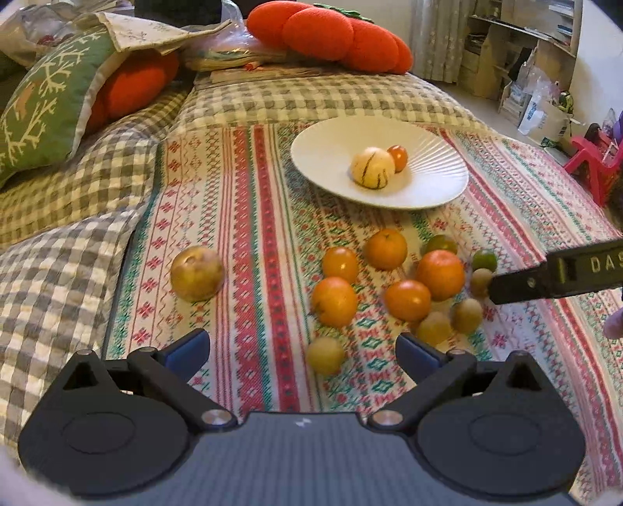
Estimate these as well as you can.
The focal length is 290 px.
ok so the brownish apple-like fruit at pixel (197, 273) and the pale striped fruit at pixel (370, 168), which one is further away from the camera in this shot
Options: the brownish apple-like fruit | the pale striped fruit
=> the pale striped fruit
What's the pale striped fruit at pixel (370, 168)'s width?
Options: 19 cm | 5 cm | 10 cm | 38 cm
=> 5 cm
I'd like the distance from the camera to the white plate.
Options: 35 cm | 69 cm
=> 35 cm
